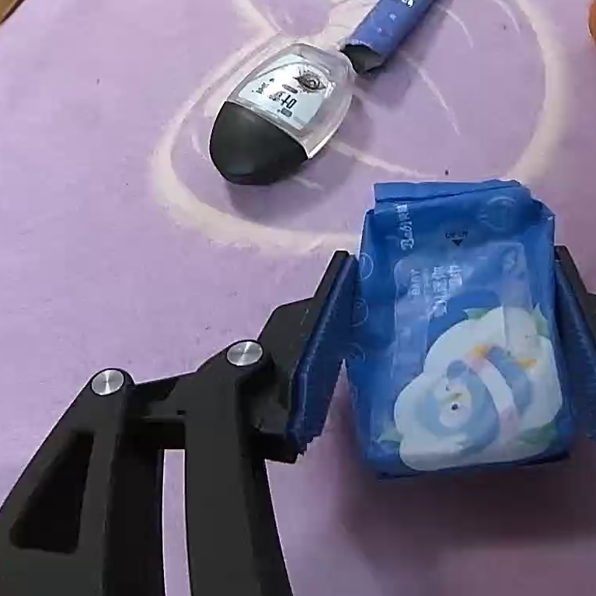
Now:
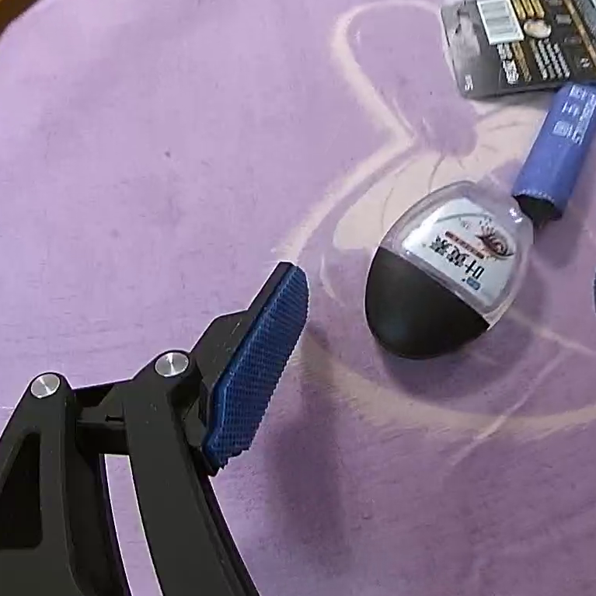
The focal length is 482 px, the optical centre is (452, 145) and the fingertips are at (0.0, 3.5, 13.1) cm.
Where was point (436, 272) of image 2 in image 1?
[260, 109]
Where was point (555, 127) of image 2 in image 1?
out of view
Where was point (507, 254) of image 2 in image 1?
[318, 88]
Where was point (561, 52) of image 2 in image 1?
out of view
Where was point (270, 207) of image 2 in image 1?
[162, 100]
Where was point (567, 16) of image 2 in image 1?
out of view
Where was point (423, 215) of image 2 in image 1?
[259, 73]
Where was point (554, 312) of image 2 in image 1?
[379, 143]
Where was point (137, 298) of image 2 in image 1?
[67, 183]
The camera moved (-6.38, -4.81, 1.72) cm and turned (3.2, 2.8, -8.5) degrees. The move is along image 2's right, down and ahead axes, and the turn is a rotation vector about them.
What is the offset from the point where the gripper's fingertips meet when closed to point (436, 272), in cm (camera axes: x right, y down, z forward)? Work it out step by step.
In image 1: (260, 109)
Lens distortion: too large to triangulate
Estimated depth ≈ 11.8 cm
Right of the camera = (x - centre x) * depth / focal length = (436 - 452) * 11.8 / 482 = -0.4 cm
Down from the camera = (y - centre y) * depth / focal length = (272 - 145) * 11.8 / 482 = 3.1 cm
Offset = (right, down, depth) - fingertips = (-0.4, 3.1, 11.8) - (0.0, 3.5, 13.1) = (-0.4, -0.4, -1.3) cm
Is that point where the fingertips would close? yes
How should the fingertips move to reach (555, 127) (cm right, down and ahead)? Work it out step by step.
In image 1: out of view, so can't triangulate
Estimated depth ≈ 17.3 cm
Right of the camera = (x - centre x) * depth / focal length = (555 - 452) * 17.3 / 482 = 3.7 cm
Down from the camera = (y - centre y) * depth / focal length = (127 - 145) * 17.3 / 482 = -0.6 cm
Offset = (right, down, depth) - fingertips = (3.7, -0.6, 17.3) - (0.0, 3.5, 13.1) = (3.7, -4.1, 4.2) cm
Is that point where the fingertips would close? no
